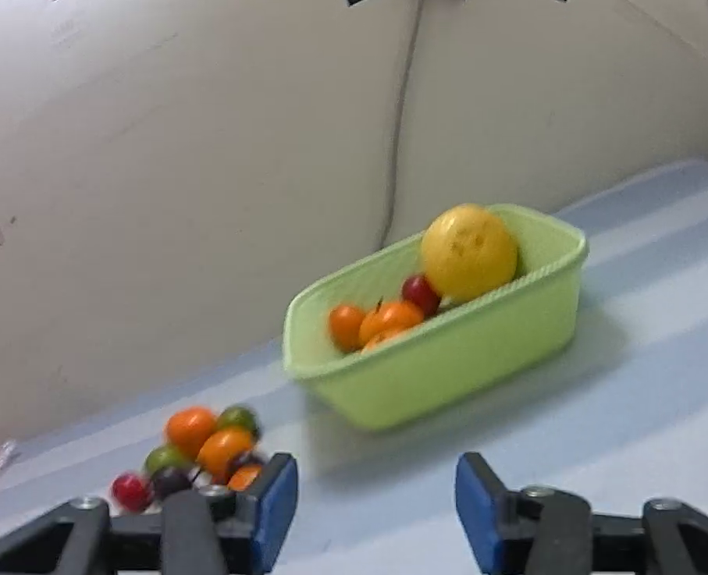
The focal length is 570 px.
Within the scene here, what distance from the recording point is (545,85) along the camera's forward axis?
18.87 inches

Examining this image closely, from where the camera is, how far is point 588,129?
49.2cm

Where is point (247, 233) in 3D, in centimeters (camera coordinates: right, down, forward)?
(-9.7, -4.9, 52.0)

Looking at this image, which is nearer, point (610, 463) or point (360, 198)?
point (610, 463)

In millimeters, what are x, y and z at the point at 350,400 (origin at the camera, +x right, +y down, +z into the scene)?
(-2, 57, 290)

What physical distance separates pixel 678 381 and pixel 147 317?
46.8 centimetres

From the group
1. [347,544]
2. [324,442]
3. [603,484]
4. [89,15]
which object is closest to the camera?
[603,484]

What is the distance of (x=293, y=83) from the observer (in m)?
0.476

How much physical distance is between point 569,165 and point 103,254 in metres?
0.445

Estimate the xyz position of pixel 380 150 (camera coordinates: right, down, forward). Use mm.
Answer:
(23, -119, 498)

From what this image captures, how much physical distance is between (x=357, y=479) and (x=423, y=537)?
6.1 centimetres

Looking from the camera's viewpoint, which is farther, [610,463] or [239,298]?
[239,298]

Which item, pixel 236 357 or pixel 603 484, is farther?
pixel 236 357

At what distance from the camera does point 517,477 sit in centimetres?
22.9

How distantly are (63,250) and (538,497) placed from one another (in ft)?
1.754

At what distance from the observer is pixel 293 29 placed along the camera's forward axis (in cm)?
45.9

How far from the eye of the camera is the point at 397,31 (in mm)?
462

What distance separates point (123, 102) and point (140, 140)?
39 millimetres

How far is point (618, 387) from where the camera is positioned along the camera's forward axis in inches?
9.78

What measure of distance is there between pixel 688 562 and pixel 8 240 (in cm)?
60.3

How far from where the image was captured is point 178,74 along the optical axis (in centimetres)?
46.8

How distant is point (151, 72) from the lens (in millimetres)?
466

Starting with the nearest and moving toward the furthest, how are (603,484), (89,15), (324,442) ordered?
(603,484) < (324,442) < (89,15)
